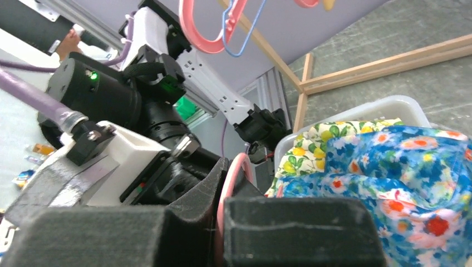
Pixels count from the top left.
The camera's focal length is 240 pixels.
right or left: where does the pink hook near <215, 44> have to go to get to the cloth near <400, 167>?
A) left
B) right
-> B)
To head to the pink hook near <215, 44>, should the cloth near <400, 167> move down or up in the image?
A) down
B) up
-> B)
